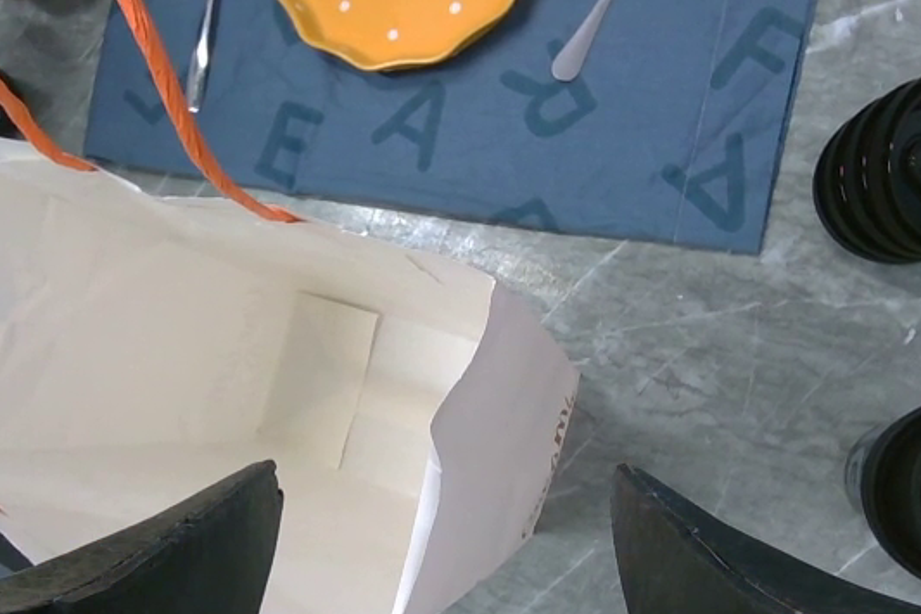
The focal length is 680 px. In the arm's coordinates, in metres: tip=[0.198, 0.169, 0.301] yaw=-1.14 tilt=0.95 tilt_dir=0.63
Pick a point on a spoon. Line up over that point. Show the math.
Spoon: pixel (569, 59)
Spot straight below the gripper: (586, 448)
Gap right in the picture ≈ -0.006 m
Gap up in the picture ≈ 0.249 m
Picture right, in the arm's axes = (cos(yaw), sin(yaw)) = (cos(-1.14), sin(-1.14)) = (0.418, -0.909)
Picture up, in the arm's axes = (-sin(yaw), cos(yaw)) = (0.909, 0.418)
Move = gap right · picture right + gap up · picture up = -0.006 · (0.418, -0.909) + 0.249 · (0.909, 0.418) = (0.224, 0.110) m
Target = tip + move = (0.198, 0.169) + (0.224, 0.110) = (0.422, 0.279) m
Length of the move = √(0.224² + 0.110²) = 0.250 m
Lined up before the move (within 0.02 m)? 0.250 ≥ 0.02, so no
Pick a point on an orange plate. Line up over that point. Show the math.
Orange plate: pixel (381, 28)
Spot straight below the gripper: (586, 448)
Gap right in the picture ≈ -0.133 m
Gap up in the picture ≈ 0.286 m
Picture right, in the arm's axes = (cos(yaw), sin(yaw)) = (cos(-1.14), sin(-1.14)) = (0.418, -0.909)
Picture up, in the arm's axes = (-sin(yaw), cos(yaw)) = (0.909, 0.418)
Move = gap right · picture right + gap up · picture up = -0.133 · (0.418, -0.909) + 0.286 · (0.909, 0.418) = (0.204, 0.240) m
Target = tip + move = (0.198, 0.169) + (0.204, 0.240) = (0.402, 0.409) m
Length of the move = √(0.204² + 0.240²) = 0.315 m
Lined up before the move (within 0.02 m)? 0.315 ≥ 0.02, so no
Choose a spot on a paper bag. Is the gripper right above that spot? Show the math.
Paper bag: pixel (116, 345)
Spot straight below the gripper: (586, 448)
Gap right in the picture ≈ -0.214 m
Gap up in the picture ≈ 0.054 m
Picture right, in the arm's axes = (cos(yaw), sin(yaw)) = (cos(-1.14), sin(-1.14)) = (0.418, -0.909)
Picture up, in the arm's axes = (-sin(yaw), cos(yaw)) = (0.909, 0.418)
Move = gap right · picture right + gap up · picture up = -0.214 · (0.418, -0.909) + 0.054 · (0.909, 0.418) = (-0.040, 0.217) m
Target = tip + move = (0.198, 0.169) + (-0.040, 0.217) = (0.158, 0.386) m
Length of the move = √((-0.040)² + 0.217²) = 0.221 m
Lined up (within 0.02 m)? 0.221 ≥ 0.02, so no
